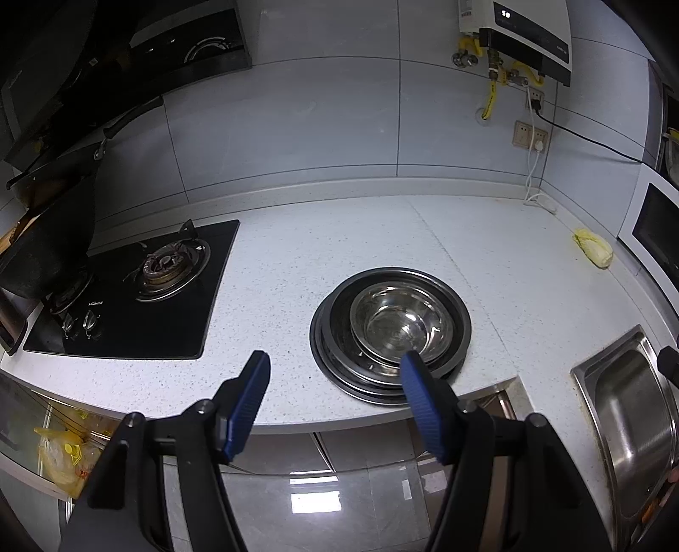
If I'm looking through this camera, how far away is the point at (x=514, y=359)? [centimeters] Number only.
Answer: 29.8
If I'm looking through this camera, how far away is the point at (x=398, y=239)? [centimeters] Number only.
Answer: 52.0
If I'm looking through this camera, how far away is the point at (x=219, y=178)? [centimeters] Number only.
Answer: 59.9
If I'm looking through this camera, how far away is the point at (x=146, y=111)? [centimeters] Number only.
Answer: 36.4
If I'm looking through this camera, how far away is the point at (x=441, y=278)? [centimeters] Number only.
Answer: 42.9
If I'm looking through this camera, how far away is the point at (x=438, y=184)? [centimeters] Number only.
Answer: 66.9
